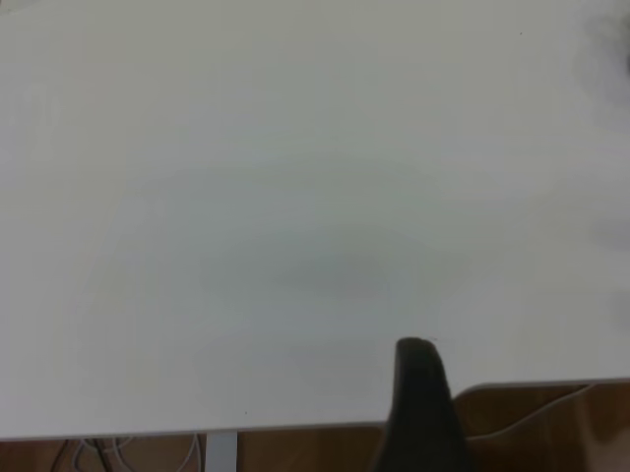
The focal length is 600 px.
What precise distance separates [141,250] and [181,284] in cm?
4.6

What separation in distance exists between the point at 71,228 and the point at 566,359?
1.296 ft

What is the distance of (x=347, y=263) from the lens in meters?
0.47

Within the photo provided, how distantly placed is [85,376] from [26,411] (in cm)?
4.5

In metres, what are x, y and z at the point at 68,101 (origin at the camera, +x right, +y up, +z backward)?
(-0.227, 0.128, -0.547)

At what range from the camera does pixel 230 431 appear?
42.7 centimetres

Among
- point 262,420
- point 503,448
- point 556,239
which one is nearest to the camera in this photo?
point 262,420

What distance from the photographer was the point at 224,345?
0.45 m

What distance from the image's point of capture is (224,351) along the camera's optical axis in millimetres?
447

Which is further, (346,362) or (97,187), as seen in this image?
(97,187)

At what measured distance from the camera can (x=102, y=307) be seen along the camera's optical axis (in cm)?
46.4

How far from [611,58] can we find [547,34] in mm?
60

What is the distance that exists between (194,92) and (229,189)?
0.11 meters

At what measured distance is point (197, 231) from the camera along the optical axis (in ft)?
1.61

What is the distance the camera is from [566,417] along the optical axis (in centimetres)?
109.3

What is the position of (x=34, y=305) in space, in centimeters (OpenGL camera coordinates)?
(-22.0, -4.8, -46.6)

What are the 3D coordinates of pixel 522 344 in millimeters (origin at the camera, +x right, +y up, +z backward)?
(146, -74, -443)

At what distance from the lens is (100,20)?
58.7cm

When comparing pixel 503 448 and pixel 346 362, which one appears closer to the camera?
pixel 346 362

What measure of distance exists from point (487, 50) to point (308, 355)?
327mm

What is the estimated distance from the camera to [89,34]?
0.58 metres

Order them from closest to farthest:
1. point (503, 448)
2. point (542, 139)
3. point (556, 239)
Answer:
point (556, 239)
point (542, 139)
point (503, 448)

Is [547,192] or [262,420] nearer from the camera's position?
[262,420]
